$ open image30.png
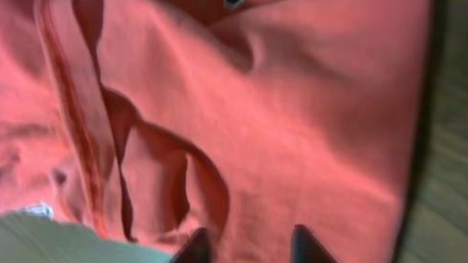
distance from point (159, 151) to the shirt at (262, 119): 6 cm
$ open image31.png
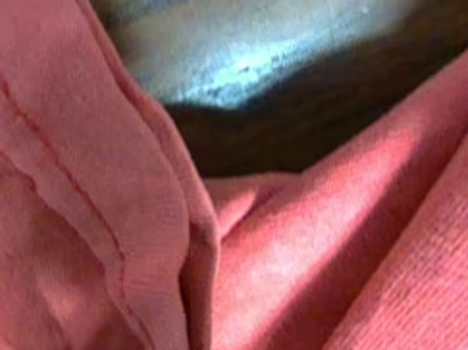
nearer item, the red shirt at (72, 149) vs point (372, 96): the red shirt at (72, 149)
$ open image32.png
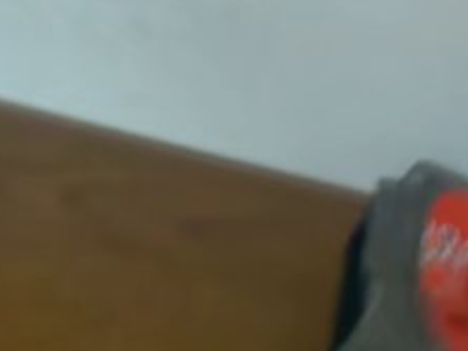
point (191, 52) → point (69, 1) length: 12 cm
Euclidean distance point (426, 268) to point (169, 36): 30 cm
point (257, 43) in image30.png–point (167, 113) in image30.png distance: 6 cm
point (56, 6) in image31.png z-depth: 8 cm
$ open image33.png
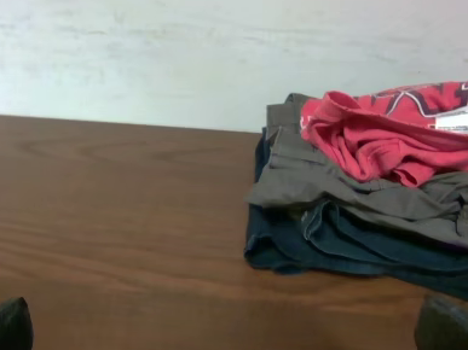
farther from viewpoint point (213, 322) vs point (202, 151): point (202, 151)
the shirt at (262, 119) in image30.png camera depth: 16 cm
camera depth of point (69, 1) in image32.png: 61 cm
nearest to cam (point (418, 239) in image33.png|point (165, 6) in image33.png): point (418, 239) in image33.png
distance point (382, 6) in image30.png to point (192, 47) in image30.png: 9 cm
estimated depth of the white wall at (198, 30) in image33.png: 55 cm
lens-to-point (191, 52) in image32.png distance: 60 cm
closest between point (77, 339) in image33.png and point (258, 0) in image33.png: point (77, 339) in image33.png
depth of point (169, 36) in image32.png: 60 cm
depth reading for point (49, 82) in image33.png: 61 cm
